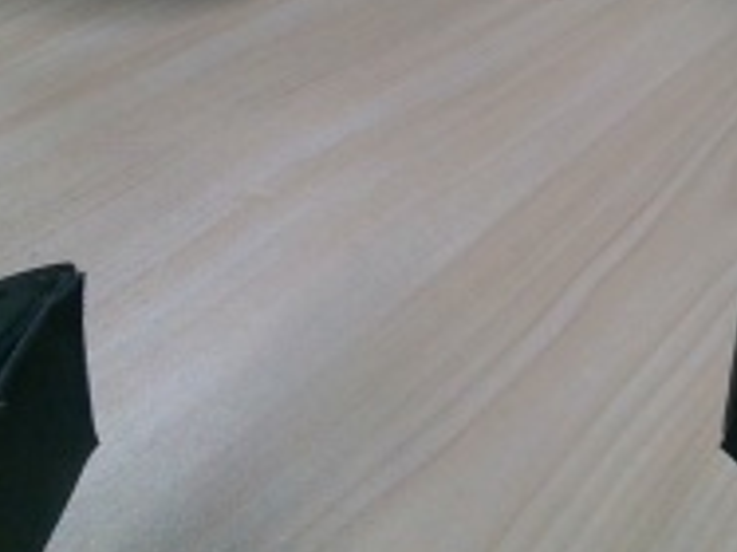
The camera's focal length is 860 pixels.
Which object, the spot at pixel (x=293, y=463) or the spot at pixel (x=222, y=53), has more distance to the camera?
spot at pixel (x=222, y=53)
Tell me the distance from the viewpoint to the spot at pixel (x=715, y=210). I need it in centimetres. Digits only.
22.7
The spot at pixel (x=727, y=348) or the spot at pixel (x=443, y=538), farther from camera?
spot at pixel (x=727, y=348)
